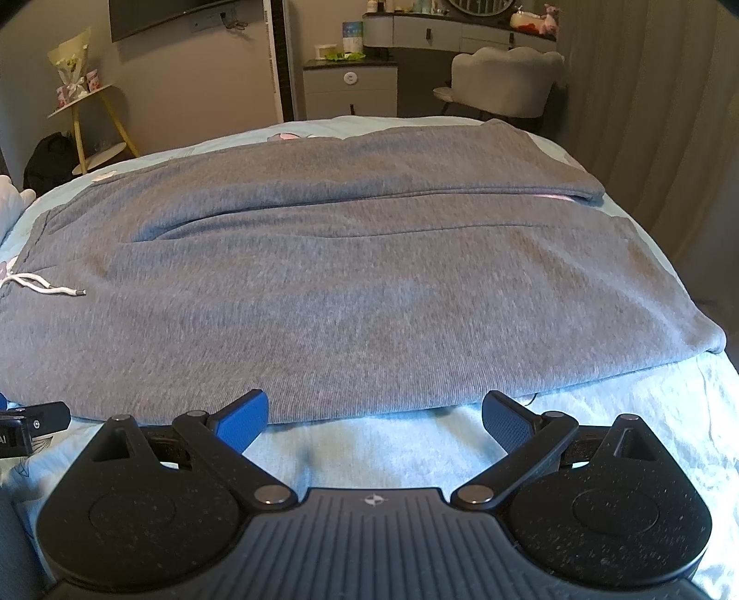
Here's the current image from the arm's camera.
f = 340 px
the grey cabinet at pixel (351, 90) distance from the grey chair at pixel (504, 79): 24.5 inches.
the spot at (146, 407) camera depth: 7.9 inches.
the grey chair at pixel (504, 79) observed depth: 39.8 inches.
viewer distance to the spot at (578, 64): 38.7 inches.
